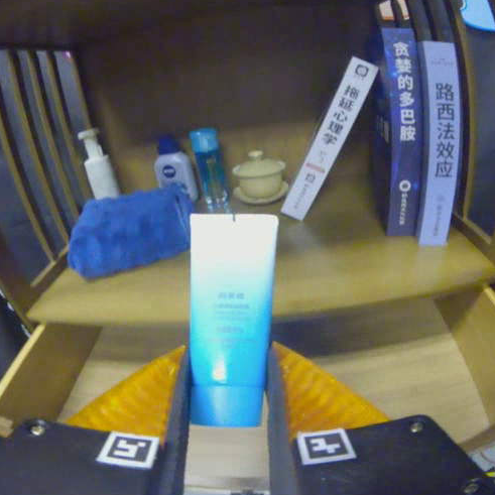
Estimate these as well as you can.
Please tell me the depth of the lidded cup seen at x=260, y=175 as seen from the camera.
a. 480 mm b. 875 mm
a

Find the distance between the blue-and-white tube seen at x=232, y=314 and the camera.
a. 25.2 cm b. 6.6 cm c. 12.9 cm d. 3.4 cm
c

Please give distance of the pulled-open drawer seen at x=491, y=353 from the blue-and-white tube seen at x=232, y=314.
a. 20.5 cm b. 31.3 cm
b

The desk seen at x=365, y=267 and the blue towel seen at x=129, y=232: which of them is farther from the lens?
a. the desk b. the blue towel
b

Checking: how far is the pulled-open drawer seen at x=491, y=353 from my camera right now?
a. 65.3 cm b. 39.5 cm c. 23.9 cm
c

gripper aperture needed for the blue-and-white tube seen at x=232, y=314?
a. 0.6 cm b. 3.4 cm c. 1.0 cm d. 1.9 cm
b

